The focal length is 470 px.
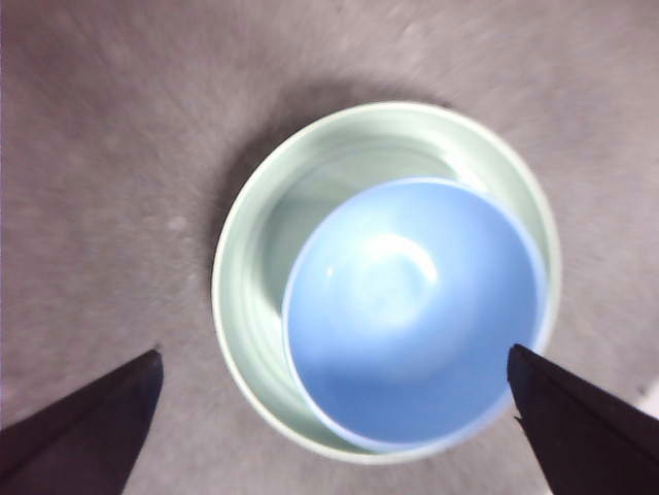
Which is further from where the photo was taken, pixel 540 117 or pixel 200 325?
pixel 540 117

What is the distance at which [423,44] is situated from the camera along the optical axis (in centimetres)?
27.4

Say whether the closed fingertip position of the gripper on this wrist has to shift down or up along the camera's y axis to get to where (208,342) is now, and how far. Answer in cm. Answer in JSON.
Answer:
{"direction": "down", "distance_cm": 2.4}

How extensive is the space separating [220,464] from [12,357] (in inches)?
5.00

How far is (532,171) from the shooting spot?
29.8 cm

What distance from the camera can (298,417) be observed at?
0.866 feet

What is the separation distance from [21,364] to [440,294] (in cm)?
23.3

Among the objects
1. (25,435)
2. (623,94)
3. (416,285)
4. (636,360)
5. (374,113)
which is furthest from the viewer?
(636,360)

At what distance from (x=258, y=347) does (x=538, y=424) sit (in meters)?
0.181

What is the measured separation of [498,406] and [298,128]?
0.604 ft

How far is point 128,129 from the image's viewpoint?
24.8cm

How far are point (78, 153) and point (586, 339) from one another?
331 mm

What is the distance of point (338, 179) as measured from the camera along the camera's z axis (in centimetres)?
26.8

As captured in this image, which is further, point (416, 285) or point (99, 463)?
point (416, 285)

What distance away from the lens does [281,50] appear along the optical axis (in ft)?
0.848

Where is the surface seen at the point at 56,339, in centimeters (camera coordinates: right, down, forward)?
(-15.0, 4.9, 25.1)

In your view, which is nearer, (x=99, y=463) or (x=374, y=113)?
(x=99, y=463)

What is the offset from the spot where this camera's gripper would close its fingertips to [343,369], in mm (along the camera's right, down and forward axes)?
(2, 36, 131)

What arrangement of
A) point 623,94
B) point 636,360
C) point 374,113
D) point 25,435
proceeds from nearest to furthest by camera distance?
point 25,435 < point 374,113 < point 623,94 < point 636,360

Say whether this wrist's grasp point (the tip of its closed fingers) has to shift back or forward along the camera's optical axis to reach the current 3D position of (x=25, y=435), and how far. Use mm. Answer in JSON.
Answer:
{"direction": "back", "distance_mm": 42}

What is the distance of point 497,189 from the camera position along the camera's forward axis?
0.276 meters

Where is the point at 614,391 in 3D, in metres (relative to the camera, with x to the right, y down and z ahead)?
(0.193, 0.100, 0.328)

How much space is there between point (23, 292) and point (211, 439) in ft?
0.425

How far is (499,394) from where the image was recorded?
242 millimetres

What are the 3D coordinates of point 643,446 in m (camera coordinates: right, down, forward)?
(0.049, 0.032, 0.075)

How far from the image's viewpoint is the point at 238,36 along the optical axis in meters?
0.253

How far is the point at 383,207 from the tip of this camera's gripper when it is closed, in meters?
0.144
